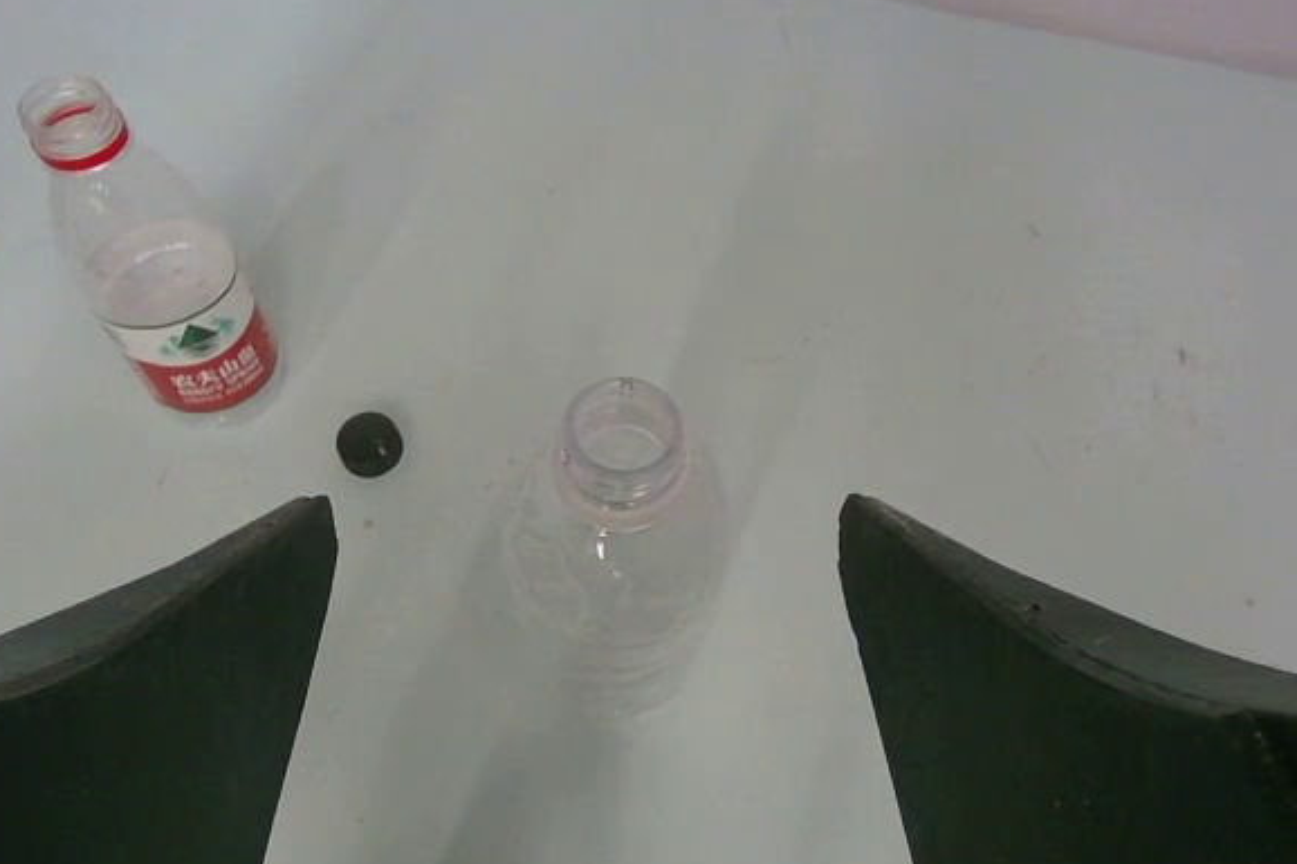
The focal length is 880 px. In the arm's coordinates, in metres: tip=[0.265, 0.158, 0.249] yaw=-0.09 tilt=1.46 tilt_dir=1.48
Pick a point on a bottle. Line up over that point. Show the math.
Bottle: pixel (146, 254)
Spot straight below the gripper: (614, 779)
Gap right in the picture ≈ -0.175 m
Gap up in the picture ≈ 0.169 m
Picture right, in the arm's axes = (cos(yaw), sin(yaw)) = (cos(-0.09), sin(-0.09)) = (0.996, -0.090)
Picture up, in the arm's axes = (-sin(yaw), cos(yaw)) = (0.090, 0.996)
Move = gap right · picture right + gap up · picture up = -0.175 · (0.996, -0.090) + 0.169 · (0.090, 0.996) = (-0.159, 0.184) m
Target = tip + move = (0.265, 0.158) + (-0.159, 0.184) = (0.106, 0.342) m
Length of the move = √((-0.159)² + 0.184²) = 0.243 m
Lined up before moving (within 0.02 m)? 0.243 ≥ 0.02, so no
